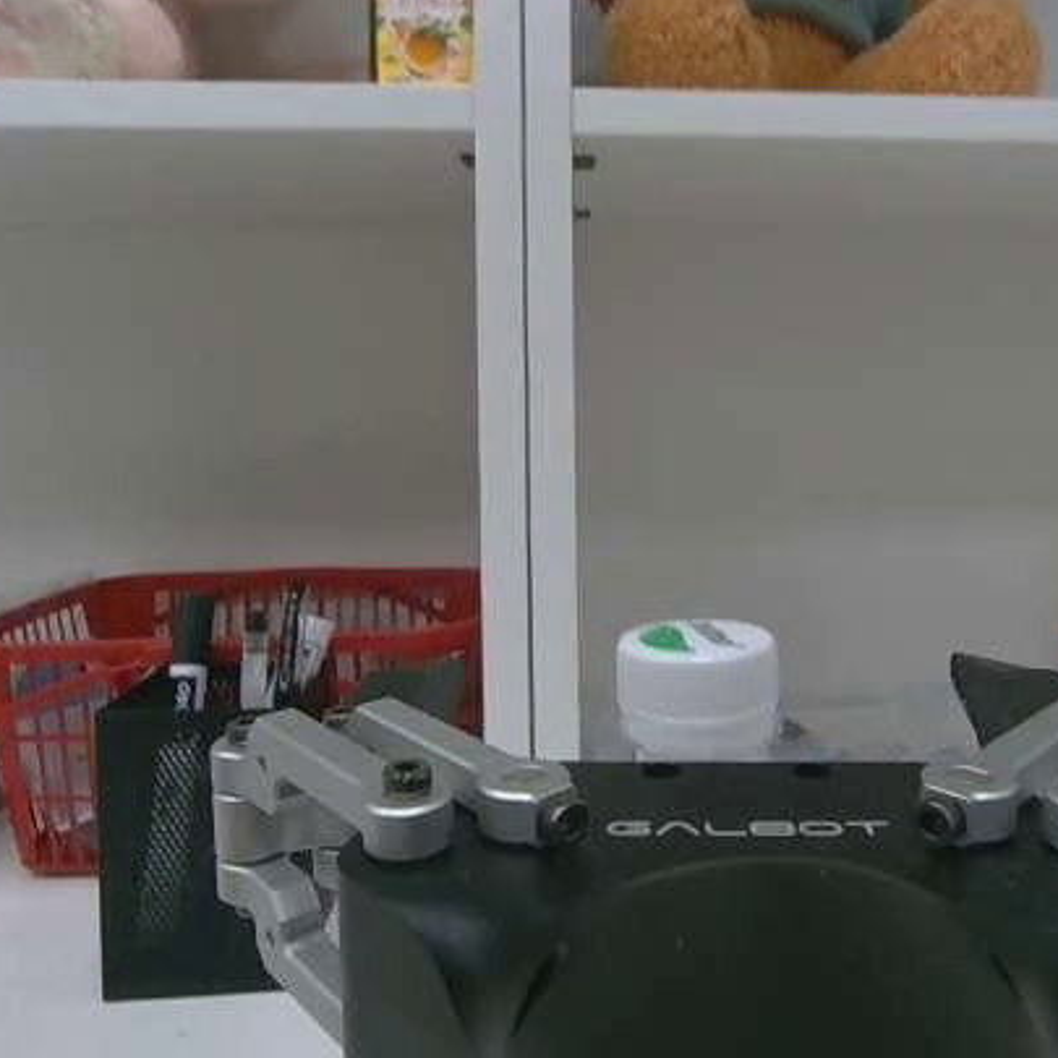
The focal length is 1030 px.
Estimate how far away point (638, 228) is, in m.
0.64
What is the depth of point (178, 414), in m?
0.62
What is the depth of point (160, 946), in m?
0.38
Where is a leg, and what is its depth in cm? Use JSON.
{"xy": [683, 32], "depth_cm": 41.2}
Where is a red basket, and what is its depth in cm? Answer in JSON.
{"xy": [50, 659], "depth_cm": 44.7}
